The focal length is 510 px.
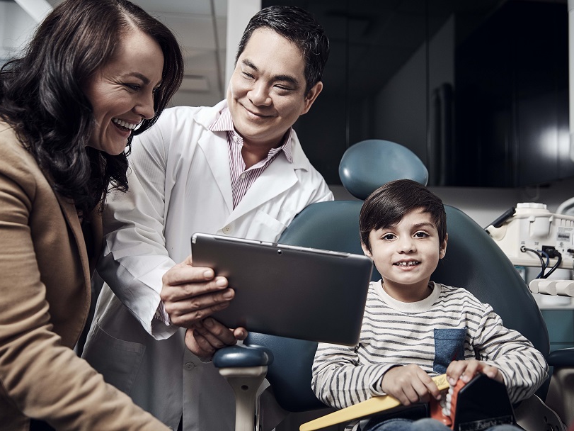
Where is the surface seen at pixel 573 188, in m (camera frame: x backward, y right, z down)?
(-3.16, 1.81, -0.17)

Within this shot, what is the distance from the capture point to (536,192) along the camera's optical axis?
313 cm

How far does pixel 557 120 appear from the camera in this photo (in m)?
2.81

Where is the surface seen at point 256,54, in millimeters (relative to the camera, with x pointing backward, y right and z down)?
(-1312, -78, -414)

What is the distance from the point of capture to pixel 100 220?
3.62 feet

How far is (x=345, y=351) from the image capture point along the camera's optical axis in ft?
3.56

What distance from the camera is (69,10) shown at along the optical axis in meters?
0.91

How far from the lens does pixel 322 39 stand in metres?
1.40

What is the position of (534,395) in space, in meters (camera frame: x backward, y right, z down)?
(-1.06, 0.52, 0.38)

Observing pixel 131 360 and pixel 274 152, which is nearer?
pixel 131 360

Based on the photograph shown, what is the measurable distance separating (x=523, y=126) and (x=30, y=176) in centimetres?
274

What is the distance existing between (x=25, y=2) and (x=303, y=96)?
1.00 metres

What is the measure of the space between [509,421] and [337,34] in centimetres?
231

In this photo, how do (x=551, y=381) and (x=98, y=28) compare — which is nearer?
(x=98, y=28)

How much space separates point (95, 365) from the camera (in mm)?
1255

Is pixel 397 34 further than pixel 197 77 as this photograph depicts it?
No

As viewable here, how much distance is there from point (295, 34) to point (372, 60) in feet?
5.14

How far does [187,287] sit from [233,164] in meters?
0.57

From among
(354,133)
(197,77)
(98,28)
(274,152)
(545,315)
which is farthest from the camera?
(197,77)

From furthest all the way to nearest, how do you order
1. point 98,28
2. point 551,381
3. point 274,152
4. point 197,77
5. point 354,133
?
point 197,77 > point 354,133 > point 274,152 > point 551,381 > point 98,28

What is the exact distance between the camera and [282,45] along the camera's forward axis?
1.31 metres

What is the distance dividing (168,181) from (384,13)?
192 centimetres

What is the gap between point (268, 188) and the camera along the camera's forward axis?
140 cm
